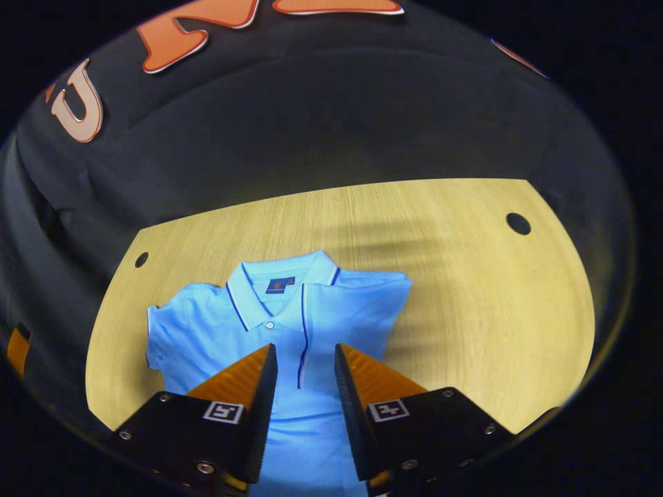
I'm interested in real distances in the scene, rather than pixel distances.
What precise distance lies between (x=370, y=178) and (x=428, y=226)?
147mm

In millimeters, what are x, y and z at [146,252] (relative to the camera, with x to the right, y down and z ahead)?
(-472, 10, 424)

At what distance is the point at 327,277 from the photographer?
0.284m

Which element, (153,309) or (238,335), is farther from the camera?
(153,309)

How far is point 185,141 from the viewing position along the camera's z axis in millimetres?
269

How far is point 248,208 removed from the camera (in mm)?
440

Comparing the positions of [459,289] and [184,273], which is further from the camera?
[184,273]

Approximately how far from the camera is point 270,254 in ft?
1.130

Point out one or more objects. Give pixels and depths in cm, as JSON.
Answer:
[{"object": "wooden table", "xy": [478, 290], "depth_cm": 23.8}, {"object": "light blue polo shirt", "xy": [277, 324], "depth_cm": 25.7}]

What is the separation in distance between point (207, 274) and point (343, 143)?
337 mm

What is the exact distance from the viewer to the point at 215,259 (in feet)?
1.182

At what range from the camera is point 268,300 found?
11.24 inches

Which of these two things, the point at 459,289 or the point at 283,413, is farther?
the point at 459,289

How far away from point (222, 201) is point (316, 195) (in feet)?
0.695

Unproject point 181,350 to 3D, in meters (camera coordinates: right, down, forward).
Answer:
(-0.218, 0.175, 0.242)

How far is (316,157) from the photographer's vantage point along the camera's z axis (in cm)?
33.8

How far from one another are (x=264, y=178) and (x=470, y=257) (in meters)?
0.376

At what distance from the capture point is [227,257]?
1.177 ft
